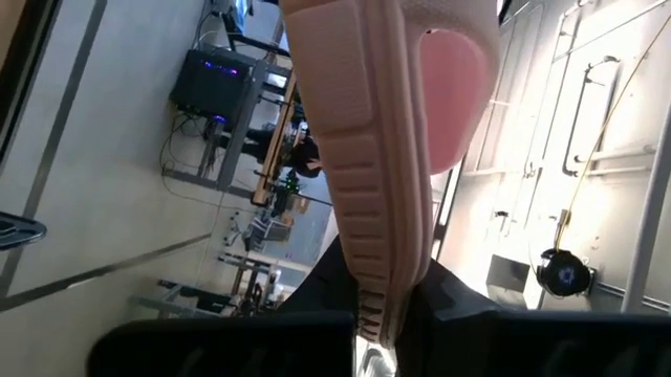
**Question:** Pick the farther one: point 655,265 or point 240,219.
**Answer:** point 240,219

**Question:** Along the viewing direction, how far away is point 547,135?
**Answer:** 2.98 metres

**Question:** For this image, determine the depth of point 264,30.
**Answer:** 3.55 metres

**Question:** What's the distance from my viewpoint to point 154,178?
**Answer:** 2.81 metres

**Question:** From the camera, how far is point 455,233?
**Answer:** 3.79 metres

